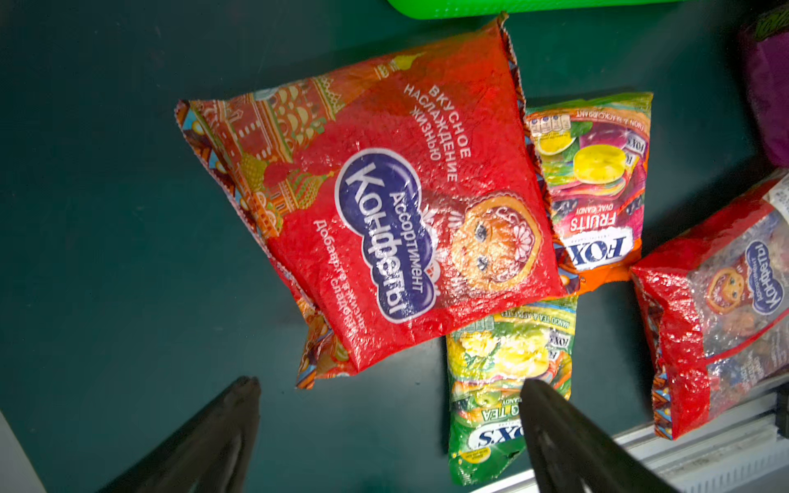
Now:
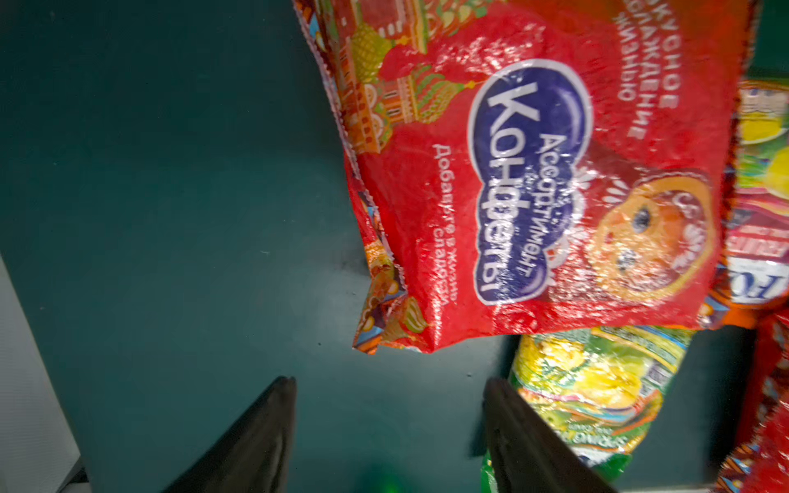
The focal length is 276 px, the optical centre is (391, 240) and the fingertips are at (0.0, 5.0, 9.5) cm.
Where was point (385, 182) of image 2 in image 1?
[288, 255]
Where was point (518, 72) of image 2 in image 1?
[359, 159]
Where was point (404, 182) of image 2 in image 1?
[301, 252]
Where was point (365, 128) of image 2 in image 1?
[265, 221]
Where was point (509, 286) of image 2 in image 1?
[413, 303]
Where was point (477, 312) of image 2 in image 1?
[390, 330]
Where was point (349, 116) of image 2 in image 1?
[253, 213]
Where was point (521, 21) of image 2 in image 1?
[349, 129]
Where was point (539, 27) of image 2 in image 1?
[362, 130]
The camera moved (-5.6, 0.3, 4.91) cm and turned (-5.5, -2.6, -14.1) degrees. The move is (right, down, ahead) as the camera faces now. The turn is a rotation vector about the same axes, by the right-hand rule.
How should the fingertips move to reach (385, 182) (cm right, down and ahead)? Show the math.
In image 1: (288, 255)
Lens distortion: small
With the camera's turn undone = (288, 255) rotated by (5.5, 2.6, 14.1) degrees = (304, 205)
Disparity in x = 304 - 385 = -81 px
Pixels from centre = 304 - 391 = -87 px
Depth = (focal length × move right - pixels from centre × move ahead) / disparity = (276 × (-5.6) - (-87) × 4.91) / (-81) = (-1545.6 - (-427.17)) / (-81) = -1118.43 / (-81) = 13.8 cm
Right of the camera ≈ -0.3 cm
Down from the camera ≈ -2.7 cm
Offset = (right, down, depth) - fingertips = (-0.3, -2.7, 13.8) - (0.0, 5.0, 9.5) = (-0.3, -7.7, 4.3) cm
If I closed now, would that point be between the fingertips? no
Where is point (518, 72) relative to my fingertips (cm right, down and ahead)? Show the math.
In image 1: (359, 159)
Lens distortion: small
With the camera's turn undone = (359, 159) rotated by (5.5, 2.6, 14.1) degrees = (395, 126)
Disparity in x = 395 - 518 = -123 px
Pixels from centre = 395 - 391 = 4 px
Depth = (focal length × move right - pixels from centre × move ahead) / disparity = (276 × (-5.6) - 4 × 4.91) / (-123) = (-1545.6 - 19.64) / (-123) = -1565.24 / (-123) = 12.7 cm
Right of the camera ≈ 5.9 cm
Down from the camera ≈ -7.2 cm
Offset = (right, down, depth) - fingertips = (5.9, -7.2, 12.7) - (0.0, 5.0, 9.5) = (5.9, -12.2, 3.2) cm
If I closed now, would that point be between the fingertips? no
